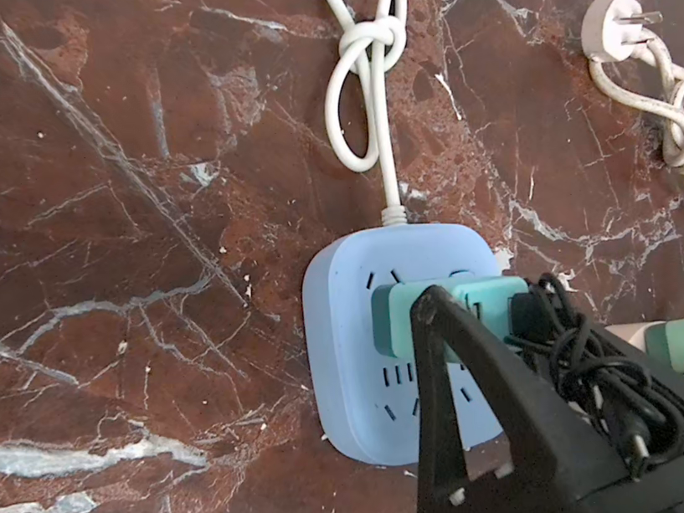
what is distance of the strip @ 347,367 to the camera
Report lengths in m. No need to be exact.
About 0.23 m from the camera.

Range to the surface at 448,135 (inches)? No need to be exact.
It's roughly 13 in from the lens.

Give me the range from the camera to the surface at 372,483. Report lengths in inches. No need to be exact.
10 in from the camera.

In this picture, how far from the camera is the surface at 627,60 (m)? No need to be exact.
I'd say 0.42 m.

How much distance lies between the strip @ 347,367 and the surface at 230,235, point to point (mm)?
It's about 75 mm.

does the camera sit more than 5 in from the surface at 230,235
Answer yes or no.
yes

